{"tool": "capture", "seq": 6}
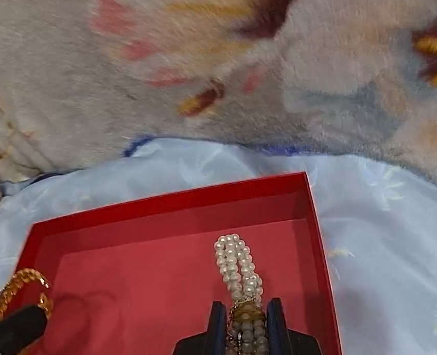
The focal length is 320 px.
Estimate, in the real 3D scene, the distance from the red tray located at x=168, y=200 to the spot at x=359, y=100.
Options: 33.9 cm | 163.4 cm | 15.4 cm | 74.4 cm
15.4 cm
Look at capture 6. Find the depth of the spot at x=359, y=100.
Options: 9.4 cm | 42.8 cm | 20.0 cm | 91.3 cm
20.0 cm
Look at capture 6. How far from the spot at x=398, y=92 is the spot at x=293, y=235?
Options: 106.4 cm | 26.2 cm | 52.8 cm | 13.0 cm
13.0 cm
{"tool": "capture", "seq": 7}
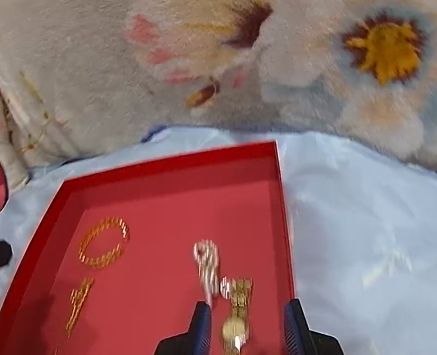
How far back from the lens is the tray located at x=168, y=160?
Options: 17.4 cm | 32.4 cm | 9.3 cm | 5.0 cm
32.4 cm
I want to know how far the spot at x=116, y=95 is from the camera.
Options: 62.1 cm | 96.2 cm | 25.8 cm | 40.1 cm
40.1 cm
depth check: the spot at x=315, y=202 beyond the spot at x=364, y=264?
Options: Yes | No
Yes
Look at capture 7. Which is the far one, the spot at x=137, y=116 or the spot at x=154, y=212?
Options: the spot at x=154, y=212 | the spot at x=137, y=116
the spot at x=137, y=116
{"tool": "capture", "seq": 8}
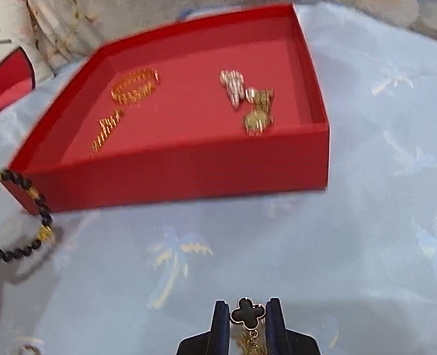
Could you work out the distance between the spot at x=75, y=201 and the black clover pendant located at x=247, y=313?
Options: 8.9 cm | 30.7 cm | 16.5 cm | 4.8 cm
16.5 cm
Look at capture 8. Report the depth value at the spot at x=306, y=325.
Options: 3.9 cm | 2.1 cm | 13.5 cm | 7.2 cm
13.5 cm
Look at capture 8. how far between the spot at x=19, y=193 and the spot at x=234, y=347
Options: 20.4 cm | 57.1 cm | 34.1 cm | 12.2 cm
20.4 cm
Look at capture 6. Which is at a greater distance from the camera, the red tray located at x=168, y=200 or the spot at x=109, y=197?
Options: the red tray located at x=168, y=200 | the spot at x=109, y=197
the spot at x=109, y=197
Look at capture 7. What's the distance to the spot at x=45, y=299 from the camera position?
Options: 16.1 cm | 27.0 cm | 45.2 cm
27.0 cm
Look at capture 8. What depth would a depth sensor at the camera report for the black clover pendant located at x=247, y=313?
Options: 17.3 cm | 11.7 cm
11.7 cm
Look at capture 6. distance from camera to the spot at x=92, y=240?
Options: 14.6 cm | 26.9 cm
26.9 cm
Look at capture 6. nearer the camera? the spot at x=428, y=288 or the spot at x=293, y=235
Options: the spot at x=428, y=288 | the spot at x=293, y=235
the spot at x=428, y=288
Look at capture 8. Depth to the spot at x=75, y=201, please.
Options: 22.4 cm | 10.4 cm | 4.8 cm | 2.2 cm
22.4 cm
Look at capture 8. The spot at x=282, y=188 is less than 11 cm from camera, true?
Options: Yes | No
No
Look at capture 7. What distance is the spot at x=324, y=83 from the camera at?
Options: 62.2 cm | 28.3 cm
28.3 cm
